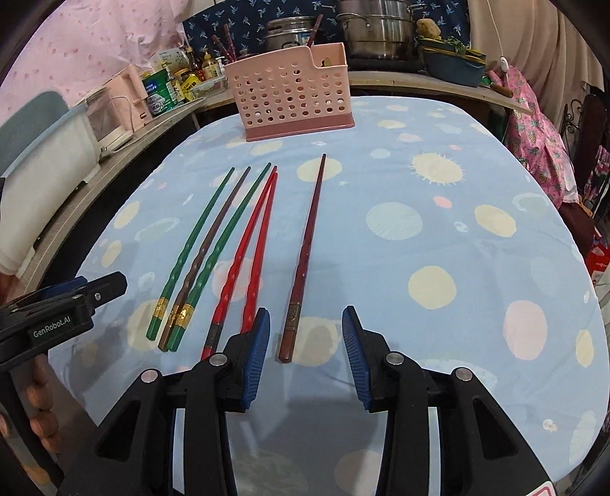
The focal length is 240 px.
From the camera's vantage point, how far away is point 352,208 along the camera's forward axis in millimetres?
208

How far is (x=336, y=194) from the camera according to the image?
0.223 m

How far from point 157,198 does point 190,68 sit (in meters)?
1.005

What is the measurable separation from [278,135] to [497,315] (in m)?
0.372

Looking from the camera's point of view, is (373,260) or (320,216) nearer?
(373,260)

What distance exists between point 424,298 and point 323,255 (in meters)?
0.081

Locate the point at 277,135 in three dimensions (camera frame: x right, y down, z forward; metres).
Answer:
(-0.047, -0.196, 0.346)

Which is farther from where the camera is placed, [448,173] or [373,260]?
[448,173]

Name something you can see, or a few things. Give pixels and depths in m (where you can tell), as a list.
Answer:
- pink perforated utensil holder (291, 99): 0.305 m
- rice cooker (289, 30)

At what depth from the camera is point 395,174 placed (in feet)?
0.752

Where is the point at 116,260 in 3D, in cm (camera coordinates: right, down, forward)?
(-24.7, 0.5, 23.4)

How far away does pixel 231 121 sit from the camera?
1.618ft

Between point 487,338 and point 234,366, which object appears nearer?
point 234,366

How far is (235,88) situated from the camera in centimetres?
29.2

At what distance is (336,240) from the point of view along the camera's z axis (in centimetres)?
18.8

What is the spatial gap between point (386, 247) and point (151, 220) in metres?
0.291

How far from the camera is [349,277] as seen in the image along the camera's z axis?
16.4cm

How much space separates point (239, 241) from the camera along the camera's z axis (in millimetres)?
206
